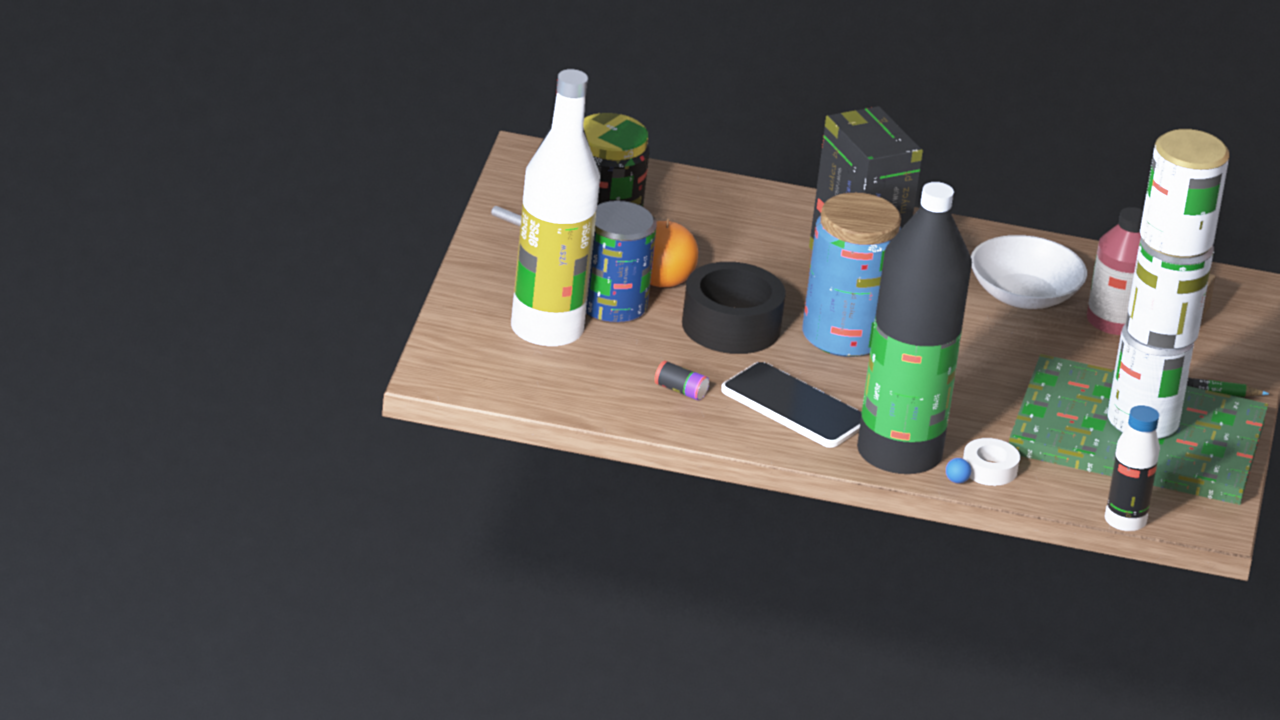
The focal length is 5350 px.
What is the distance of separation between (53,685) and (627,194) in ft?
2.928

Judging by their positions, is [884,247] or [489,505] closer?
[884,247]

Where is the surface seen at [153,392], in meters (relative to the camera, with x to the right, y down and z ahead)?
(-0.594, 0.040, 6.534)

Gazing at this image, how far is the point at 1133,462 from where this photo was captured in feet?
17.460

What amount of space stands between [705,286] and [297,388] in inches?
42.63

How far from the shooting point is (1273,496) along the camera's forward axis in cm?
657.8

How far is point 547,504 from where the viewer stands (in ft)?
21.044

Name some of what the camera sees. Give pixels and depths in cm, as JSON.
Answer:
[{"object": "can", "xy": [1184, 193], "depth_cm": 530.7}]

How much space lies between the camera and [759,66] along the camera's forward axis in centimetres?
734.1

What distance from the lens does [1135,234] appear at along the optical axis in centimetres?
562.3

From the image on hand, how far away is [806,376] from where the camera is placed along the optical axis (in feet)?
18.196

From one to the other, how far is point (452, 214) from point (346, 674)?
3.332 ft

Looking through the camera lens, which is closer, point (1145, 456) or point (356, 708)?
point (1145, 456)

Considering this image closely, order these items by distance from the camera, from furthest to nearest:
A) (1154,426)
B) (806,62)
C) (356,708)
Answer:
(806,62) → (356,708) → (1154,426)

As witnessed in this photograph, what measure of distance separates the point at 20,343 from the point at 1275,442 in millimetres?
1565

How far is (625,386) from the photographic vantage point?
18.038 ft

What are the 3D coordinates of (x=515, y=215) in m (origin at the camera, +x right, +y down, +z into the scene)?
(-0.134, -0.155, 5.735)

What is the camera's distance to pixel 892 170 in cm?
562.2
